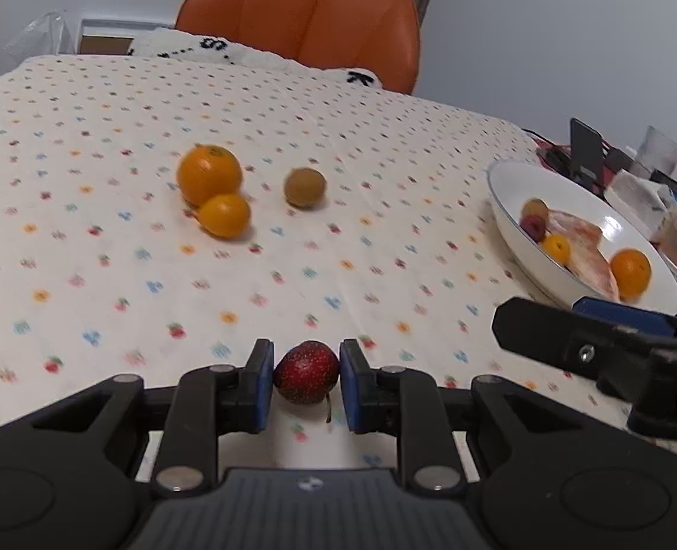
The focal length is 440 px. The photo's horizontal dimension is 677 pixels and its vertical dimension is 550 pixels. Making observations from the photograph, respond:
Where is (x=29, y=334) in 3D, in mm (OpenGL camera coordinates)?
(-128, -27, -150)

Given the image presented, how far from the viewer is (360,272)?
9.79 inches

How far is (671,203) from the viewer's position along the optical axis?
0.424 metres

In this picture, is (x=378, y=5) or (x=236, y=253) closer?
(x=236, y=253)

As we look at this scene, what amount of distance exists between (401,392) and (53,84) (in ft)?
1.355

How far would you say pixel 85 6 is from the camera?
47.24 inches

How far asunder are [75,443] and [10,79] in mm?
423

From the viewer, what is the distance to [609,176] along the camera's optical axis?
67.9 cm

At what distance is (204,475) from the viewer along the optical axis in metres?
0.063

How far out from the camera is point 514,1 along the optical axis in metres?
1.171

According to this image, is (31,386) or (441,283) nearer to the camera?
(31,386)

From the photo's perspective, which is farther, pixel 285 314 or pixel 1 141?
pixel 1 141

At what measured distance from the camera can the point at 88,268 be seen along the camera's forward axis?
0.187 m

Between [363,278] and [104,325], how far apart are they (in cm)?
13.9

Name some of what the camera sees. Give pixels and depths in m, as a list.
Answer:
- small orange (225, 215): 0.225 m
- brown kiwi-like fruit (305, 187): 0.270 m
- small dark red fruit (306, 371): 0.145 m
- orange chair (308, 10): 0.757 m

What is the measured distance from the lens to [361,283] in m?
0.242

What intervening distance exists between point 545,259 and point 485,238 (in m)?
0.073

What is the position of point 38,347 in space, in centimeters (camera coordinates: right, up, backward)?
(-12.2, -3.2, -14.8)
